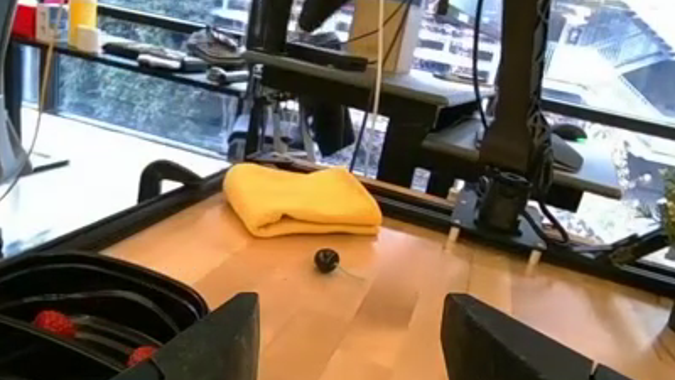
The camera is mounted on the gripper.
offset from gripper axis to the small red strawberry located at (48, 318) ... 18.0 cm to the left, then 12.4 cm down
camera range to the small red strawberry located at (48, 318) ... 35.7 cm
